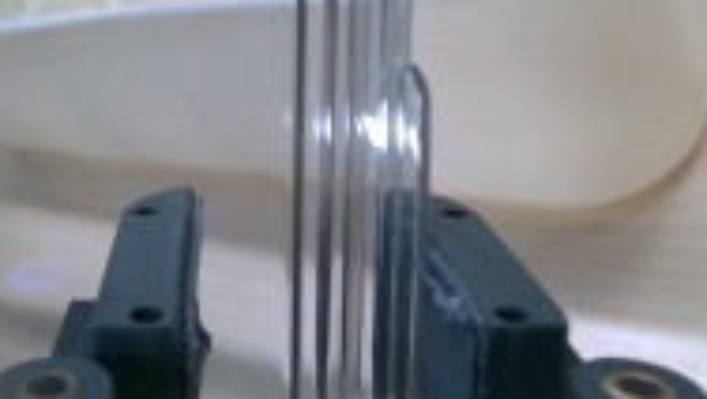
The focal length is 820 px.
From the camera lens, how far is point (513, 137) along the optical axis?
0.178m

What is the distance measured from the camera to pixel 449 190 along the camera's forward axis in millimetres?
208

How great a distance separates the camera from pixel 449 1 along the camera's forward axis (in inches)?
5.62

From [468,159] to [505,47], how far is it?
4.3 cm

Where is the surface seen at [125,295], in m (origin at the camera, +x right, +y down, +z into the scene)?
(-0.022, 0.009, 0.077)

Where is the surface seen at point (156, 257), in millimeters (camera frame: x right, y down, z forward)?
(-21, 6, 84)

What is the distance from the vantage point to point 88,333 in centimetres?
7.6

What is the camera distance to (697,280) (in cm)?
17.6

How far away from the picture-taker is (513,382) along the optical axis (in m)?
0.076

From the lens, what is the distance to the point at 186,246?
0.090m

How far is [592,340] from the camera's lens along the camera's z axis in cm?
17.7

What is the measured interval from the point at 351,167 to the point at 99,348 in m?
0.034

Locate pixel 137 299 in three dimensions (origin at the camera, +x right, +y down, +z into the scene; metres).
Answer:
(-0.021, 0.010, 0.076)

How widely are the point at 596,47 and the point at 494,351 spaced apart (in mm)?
94

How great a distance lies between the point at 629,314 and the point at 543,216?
0.107ft

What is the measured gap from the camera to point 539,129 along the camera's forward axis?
17.3 cm

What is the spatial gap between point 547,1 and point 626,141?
4.6 cm
